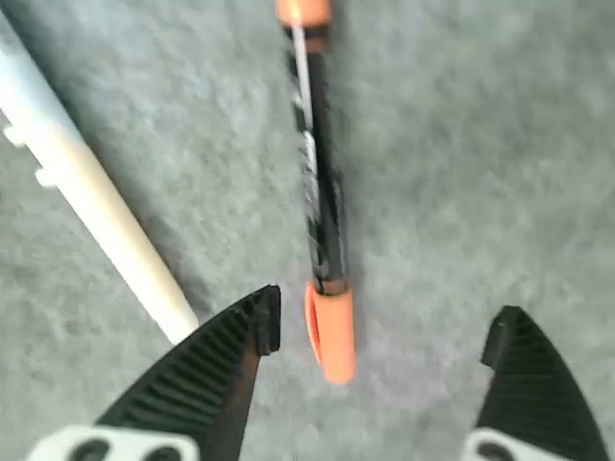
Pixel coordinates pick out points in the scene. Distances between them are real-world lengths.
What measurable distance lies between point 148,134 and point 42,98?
0.03 meters

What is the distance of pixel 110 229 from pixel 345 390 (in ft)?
0.35

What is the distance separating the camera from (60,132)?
10.8 cm

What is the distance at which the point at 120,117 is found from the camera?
115 mm

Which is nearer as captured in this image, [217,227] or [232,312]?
[232,312]

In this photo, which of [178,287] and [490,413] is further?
[178,287]

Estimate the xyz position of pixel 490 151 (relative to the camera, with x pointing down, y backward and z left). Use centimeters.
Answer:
(-2.1, -11.3, -4.5)

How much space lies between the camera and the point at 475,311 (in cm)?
14.6

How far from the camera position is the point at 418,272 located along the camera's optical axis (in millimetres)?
138

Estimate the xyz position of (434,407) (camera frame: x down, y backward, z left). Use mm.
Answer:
(72, -176, -47)

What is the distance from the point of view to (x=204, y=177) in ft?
0.41

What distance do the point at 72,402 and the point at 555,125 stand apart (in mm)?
212

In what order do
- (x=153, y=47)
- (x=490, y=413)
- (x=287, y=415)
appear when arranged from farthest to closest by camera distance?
(x=287, y=415)
(x=153, y=47)
(x=490, y=413)

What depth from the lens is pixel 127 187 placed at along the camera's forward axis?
5.01 inches

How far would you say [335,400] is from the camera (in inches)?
7.00

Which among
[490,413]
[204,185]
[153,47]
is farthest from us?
[204,185]

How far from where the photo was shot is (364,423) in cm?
18.5

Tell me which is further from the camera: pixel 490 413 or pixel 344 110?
pixel 344 110

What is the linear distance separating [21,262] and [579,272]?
181mm

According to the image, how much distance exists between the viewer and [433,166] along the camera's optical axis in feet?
0.38

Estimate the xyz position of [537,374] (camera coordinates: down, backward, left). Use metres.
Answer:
(0.030, -0.092, -0.046)

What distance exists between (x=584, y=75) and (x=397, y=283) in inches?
2.99

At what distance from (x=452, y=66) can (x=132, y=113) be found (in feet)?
0.27
